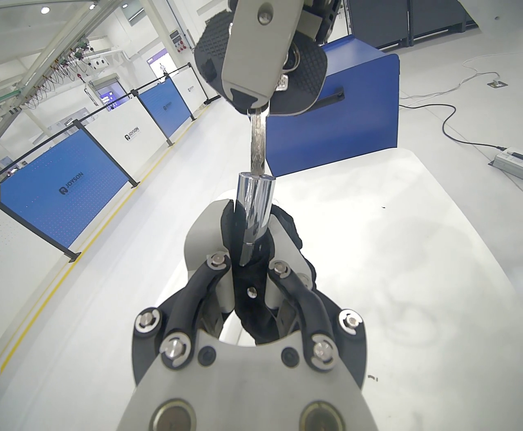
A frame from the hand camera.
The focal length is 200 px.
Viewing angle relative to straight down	52°
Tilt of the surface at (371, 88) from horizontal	89°
